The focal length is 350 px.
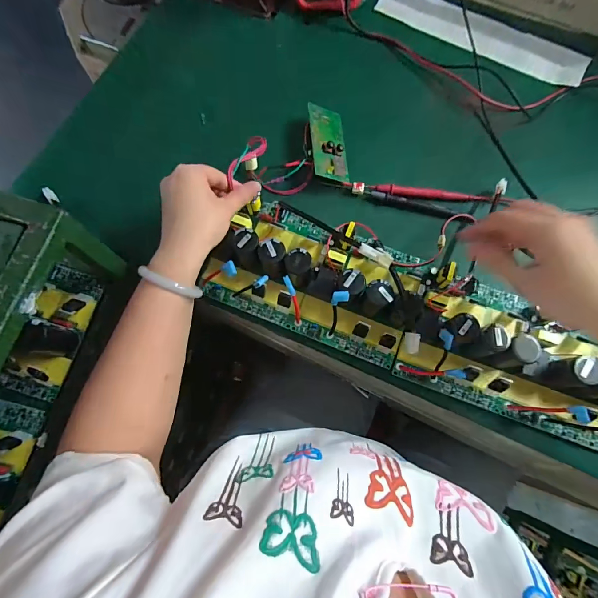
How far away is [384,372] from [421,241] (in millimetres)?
176

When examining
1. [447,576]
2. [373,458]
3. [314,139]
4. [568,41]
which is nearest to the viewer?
[447,576]

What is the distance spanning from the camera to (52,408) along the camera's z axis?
14.03 inches

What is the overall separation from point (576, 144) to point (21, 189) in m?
0.71

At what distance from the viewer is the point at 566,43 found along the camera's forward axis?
1.620 feet

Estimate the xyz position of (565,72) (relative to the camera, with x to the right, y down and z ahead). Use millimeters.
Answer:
(365, -309, 491)

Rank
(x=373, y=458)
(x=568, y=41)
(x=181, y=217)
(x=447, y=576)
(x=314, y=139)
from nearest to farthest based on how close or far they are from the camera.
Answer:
(x=447, y=576) → (x=373, y=458) → (x=181, y=217) → (x=314, y=139) → (x=568, y=41)

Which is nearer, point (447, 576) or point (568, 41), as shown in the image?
point (447, 576)

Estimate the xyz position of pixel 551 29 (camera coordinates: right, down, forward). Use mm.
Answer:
(345, -366, 493)

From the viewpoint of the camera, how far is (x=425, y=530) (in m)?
0.25

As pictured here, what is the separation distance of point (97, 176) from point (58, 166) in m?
0.05

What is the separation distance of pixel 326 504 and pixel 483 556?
0.12 m

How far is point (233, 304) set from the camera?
1.355 ft

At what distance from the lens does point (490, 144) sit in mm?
472

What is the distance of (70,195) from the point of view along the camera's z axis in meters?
0.46

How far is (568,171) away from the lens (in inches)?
19.19

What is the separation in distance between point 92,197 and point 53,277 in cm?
13.4

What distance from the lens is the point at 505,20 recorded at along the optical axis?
1.682 ft

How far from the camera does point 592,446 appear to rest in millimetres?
363

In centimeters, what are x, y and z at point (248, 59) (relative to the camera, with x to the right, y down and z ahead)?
(-7.1, -33.7, 51.1)

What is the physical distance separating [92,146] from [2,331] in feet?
1.05

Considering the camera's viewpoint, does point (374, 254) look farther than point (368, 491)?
Yes

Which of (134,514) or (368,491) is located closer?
(134,514)
